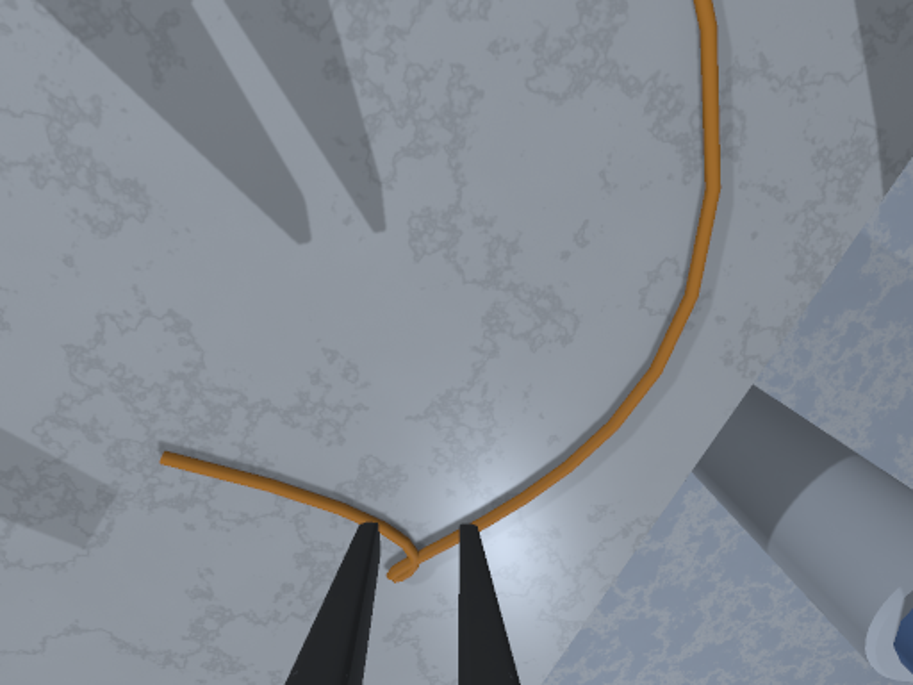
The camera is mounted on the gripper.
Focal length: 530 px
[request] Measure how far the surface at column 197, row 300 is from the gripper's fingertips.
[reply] 11.4 centimeters
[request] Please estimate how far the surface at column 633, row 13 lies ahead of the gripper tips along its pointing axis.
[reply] 11.0 centimeters
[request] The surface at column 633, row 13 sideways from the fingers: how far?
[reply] Right: 6.6 centimeters
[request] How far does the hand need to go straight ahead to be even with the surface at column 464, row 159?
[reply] 9.4 centimeters
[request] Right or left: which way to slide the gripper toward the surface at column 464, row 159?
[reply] Right
